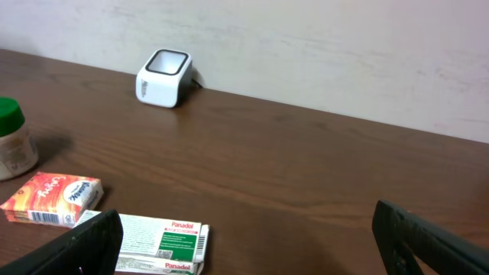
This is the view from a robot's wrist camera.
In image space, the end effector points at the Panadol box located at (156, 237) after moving down.
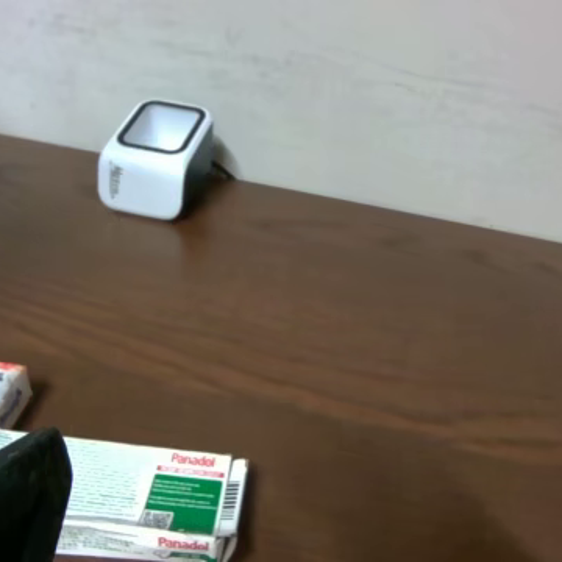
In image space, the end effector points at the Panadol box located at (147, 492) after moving down.
